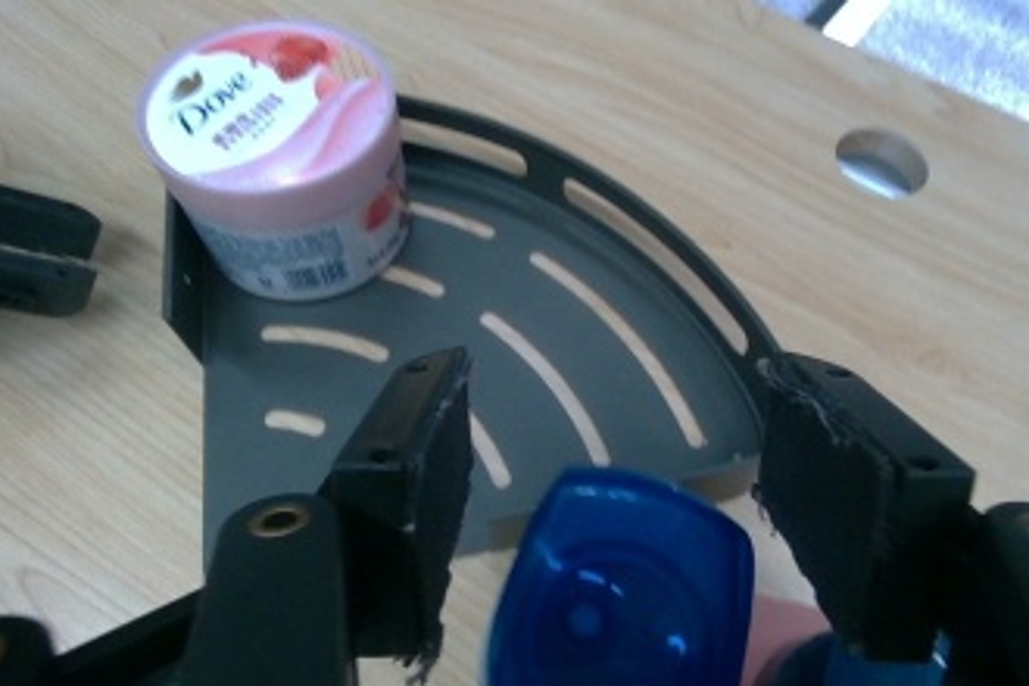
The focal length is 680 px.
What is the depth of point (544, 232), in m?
0.324
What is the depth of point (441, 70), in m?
0.378
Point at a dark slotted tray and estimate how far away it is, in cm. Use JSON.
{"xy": [544, 275], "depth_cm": 31.2}
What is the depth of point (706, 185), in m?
0.348
